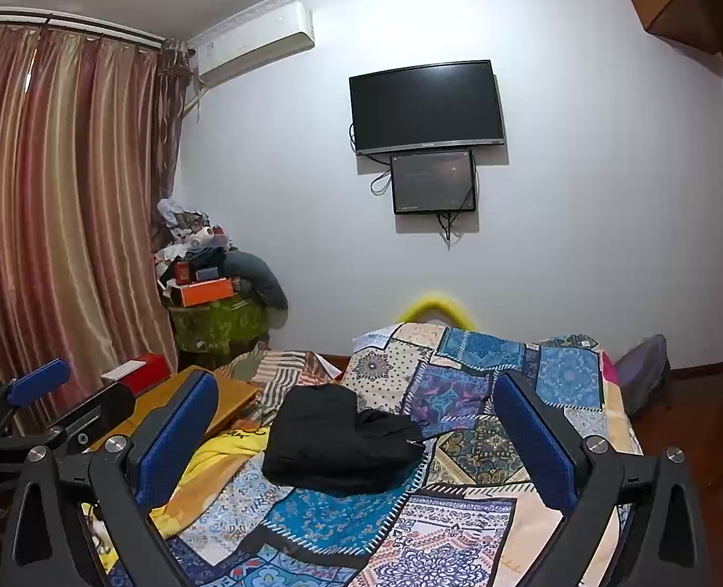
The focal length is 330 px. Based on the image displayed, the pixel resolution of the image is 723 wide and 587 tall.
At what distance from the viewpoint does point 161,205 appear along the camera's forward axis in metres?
1.76

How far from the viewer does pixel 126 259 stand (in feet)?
4.83

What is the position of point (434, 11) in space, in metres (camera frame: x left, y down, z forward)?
(-0.397, -1.471, 1.204)

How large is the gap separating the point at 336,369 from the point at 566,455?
1.15 meters

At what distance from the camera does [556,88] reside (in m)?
1.15

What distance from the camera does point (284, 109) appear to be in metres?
1.62

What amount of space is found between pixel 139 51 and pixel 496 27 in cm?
221.5

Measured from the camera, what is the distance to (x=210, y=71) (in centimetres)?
157.3

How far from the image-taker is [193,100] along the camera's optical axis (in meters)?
1.78

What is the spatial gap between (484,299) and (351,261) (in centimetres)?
71.8

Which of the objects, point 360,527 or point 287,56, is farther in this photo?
point 287,56

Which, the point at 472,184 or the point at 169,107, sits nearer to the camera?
the point at 472,184

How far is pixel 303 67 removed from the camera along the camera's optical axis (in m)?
1.51

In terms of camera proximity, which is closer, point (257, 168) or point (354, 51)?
point (354, 51)

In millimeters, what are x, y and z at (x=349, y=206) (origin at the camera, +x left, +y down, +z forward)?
(62, -450, 1652)

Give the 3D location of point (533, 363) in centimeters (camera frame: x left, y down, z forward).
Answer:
(-46.5, 19.2, 78.3)

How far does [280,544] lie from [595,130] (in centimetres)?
189.1

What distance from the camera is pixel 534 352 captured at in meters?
0.81

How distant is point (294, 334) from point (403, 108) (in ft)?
4.66

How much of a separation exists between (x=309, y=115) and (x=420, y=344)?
138.4cm

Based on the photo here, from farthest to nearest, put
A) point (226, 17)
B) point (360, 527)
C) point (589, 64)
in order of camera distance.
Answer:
1. point (226, 17)
2. point (589, 64)
3. point (360, 527)

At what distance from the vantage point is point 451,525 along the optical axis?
37.1 centimetres

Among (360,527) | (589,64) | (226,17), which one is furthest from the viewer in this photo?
(226,17)
